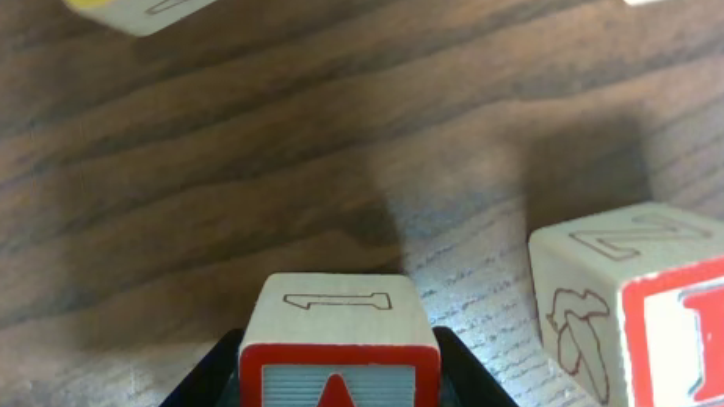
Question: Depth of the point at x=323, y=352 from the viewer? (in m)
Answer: 0.076 m

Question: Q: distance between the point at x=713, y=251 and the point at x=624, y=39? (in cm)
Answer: 4.6 cm

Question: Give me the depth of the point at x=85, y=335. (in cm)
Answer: 9.9 cm

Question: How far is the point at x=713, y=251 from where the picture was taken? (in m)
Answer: 0.085 m

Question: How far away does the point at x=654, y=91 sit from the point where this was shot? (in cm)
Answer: 10.8 cm

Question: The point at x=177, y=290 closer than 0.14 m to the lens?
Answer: yes

